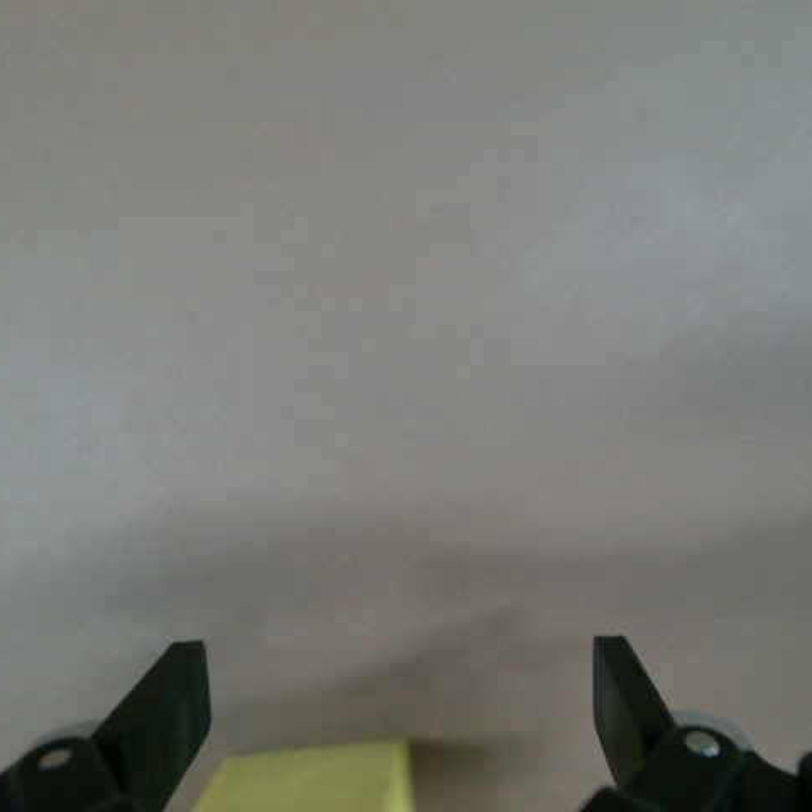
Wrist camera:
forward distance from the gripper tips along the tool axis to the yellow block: 40 mm
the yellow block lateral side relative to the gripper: left
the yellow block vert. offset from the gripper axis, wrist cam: down: 65 mm
